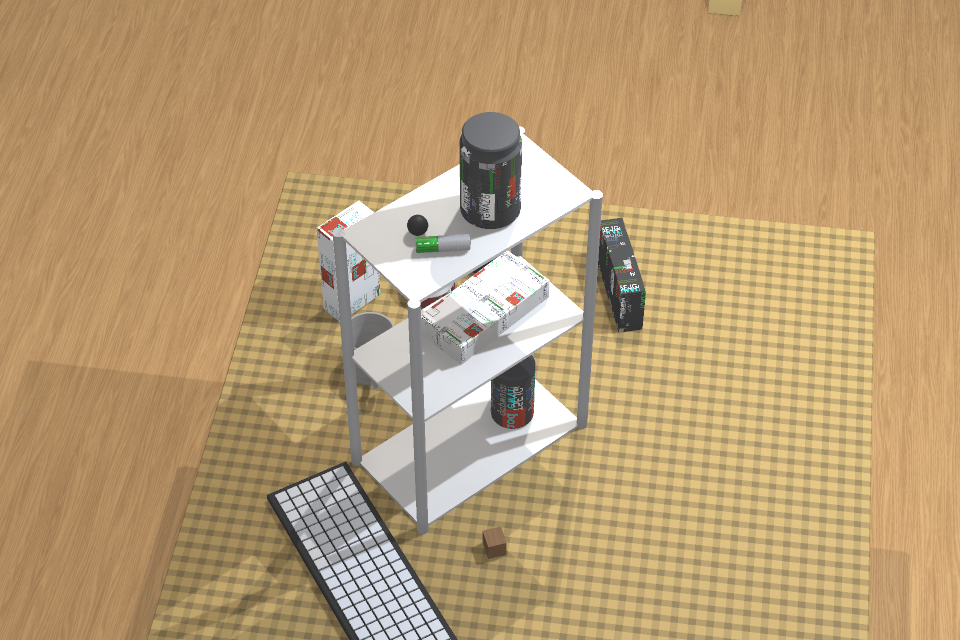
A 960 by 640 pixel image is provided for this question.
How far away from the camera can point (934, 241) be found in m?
4.227

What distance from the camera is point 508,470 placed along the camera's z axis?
2.899 meters

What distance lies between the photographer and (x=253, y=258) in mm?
4194

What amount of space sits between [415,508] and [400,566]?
0.112 m

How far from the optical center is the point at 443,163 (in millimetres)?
4388

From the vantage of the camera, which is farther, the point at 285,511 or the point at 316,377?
the point at 316,377

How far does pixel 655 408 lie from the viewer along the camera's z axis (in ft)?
9.790

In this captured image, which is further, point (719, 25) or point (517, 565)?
point (719, 25)

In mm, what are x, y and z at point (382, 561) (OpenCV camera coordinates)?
(-140, 346, 2778)

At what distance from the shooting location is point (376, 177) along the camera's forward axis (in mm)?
4358

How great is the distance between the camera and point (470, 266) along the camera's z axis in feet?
8.214

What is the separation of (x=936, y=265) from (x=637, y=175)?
0.687 metres

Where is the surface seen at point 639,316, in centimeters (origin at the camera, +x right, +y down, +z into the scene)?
(25.2, -0.6, 306.4)

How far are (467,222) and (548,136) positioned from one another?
6.301 ft

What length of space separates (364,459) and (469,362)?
0.961ft

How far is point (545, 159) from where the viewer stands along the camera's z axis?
263.4 cm

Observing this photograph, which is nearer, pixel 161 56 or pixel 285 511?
pixel 285 511
